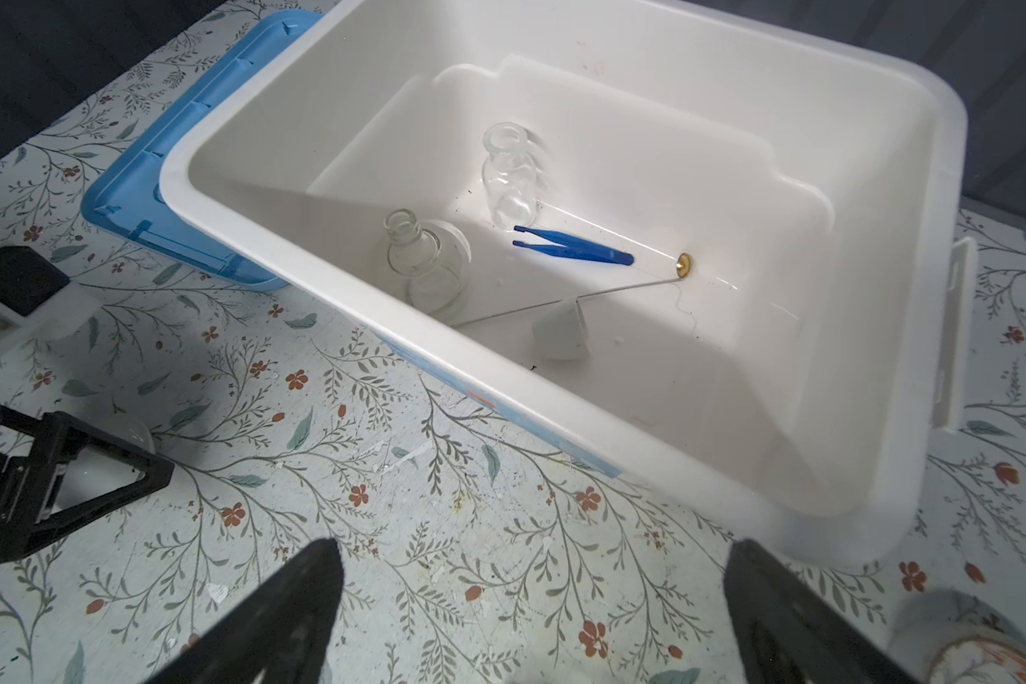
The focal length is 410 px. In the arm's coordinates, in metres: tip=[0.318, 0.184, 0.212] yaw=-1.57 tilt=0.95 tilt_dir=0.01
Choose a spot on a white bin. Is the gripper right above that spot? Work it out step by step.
White bin: pixel (760, 147)
Where the gripper would land: (535, 561)
Gap right in the picture ≈ 0.145 m
Gap up in the picture ≈ 0.214 m
Picture right, in the arm's axes = (cos(yaw), sin(yaw)) = (cos(-1.57), sin(-1.57)) = (0.001, -1.000)
Picture up, in the arm's axes = (-sin(yaw), cos(yaw)) = (1.000, 0.001)
Move = gap right × picture right + gap up × picture up = 0.145 × (0.001, -1.000) + 0.214 × (1.000, 0.001) = (0.214, -0.145) m
New position = tip + move = (0.318, 0.184) + (0.214, -0.145) = (0.532, 0.039) m
Distance to move = √(0.214² + (-0.145)²) = 0.258 m
Lined up (within 0.02 m)? 0.258 ≥ 0.02, so no
